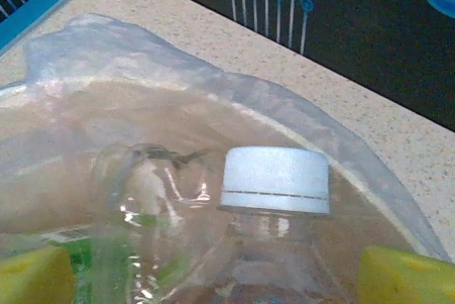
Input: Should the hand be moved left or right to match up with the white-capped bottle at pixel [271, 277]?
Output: Right
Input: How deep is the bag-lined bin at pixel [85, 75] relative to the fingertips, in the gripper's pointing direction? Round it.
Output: 3 inches
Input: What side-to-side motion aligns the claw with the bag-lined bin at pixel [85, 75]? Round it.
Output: Left 2 inches
